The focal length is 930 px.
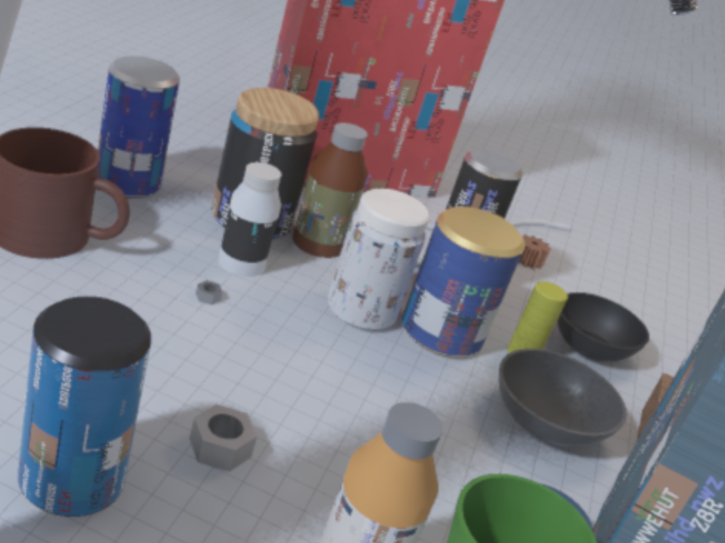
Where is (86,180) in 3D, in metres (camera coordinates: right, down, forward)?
(-0.225, -0.074, 0.743)

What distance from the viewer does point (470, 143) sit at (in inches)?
48.26

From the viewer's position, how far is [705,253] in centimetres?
112.6

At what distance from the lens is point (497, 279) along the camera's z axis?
2.494 ft

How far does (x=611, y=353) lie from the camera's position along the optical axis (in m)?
0.830

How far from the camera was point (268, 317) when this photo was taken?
2.546 feet

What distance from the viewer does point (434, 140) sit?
3.325 feet

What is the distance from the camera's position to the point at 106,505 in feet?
1.817

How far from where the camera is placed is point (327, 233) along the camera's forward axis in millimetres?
868

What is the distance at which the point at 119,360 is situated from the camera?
49.3 cm

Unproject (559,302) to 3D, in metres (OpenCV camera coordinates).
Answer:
(0.162, 0.025, 0.791)

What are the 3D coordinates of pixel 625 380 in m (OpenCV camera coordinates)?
(0.229, 0.096, 0.846)
